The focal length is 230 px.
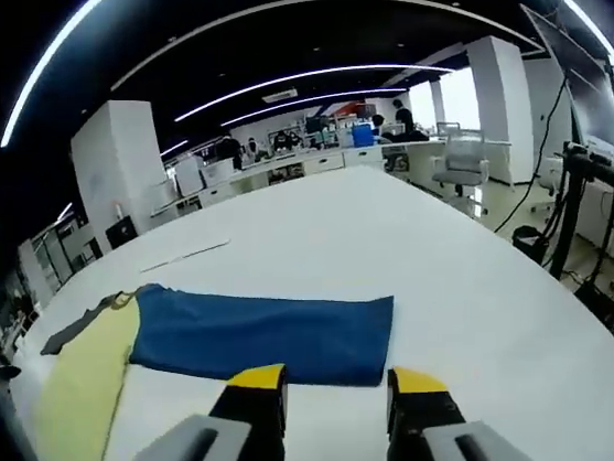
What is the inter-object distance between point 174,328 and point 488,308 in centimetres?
35.3

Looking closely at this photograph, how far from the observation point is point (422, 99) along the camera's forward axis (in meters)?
4.946

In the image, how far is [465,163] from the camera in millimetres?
1933

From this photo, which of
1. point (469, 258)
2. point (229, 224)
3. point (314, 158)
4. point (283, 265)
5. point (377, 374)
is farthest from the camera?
point (314, 158)

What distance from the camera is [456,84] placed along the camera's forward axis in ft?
11.871

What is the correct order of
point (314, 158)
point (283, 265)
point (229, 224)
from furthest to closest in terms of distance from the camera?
point (314, 158) > point (229, 224) > point (283, 265)

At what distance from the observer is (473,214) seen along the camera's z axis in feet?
6.467

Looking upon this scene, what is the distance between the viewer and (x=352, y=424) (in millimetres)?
109

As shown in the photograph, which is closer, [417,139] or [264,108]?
[417,139]

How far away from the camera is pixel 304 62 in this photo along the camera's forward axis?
384.2cm

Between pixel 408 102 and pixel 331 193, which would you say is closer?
pixel 331 193

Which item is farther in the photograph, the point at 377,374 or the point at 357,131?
the point at 357,131

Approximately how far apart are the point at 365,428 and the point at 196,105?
549.0 centimetres

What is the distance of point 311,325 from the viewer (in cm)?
20.3

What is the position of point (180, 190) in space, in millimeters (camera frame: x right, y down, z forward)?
(-1458, -496, 2371)

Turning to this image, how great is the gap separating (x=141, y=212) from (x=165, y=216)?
1.375ft

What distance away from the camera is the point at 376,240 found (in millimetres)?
334

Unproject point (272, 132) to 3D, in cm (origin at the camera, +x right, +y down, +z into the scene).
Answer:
(-95.1, -261.1, 579.6)

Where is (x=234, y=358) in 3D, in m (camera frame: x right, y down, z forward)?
(-0.071, 0.116, 0.186)

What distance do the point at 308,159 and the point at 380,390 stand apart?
2257 mm

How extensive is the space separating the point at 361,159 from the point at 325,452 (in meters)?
2.345

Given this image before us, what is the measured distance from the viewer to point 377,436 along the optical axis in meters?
0.095

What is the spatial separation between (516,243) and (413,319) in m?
1.460
